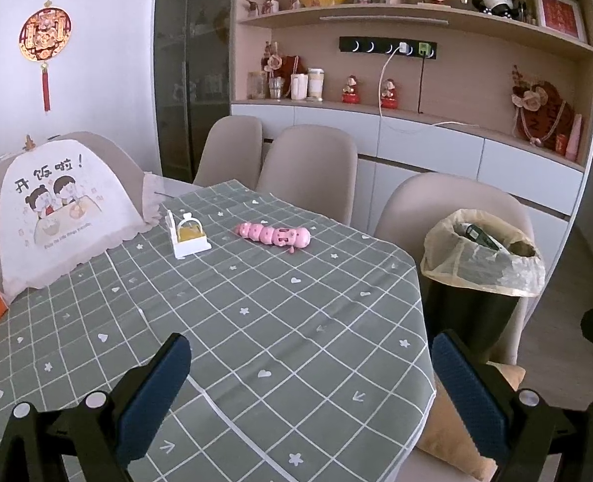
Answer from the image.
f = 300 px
Estimate, in the real 3D scene, the distance from the table at pixel 264,314 to pixel 464,324. (Unit: inches)
=> 15.7 inches
For the log: distance between pixel 270,126 and pixel 248,359, in inches?
=> 51.4 inches
Which is at a greater distance from the camera, the table at pixel 264,314 or pixel 98,128?
=> pixel 98,128
In three-dimensional space, how far apart are pixel 98,128 and pixel 180,460, in inches?
=> 84.9 inches
For this image, is the camera closer to pixel 180,460 or not, when compared with pixel 248,359? Return a boolean.
=> true
How far are pixel 491,53 and pixel 281,472 from each other, in inches?
=> 60.2 inches
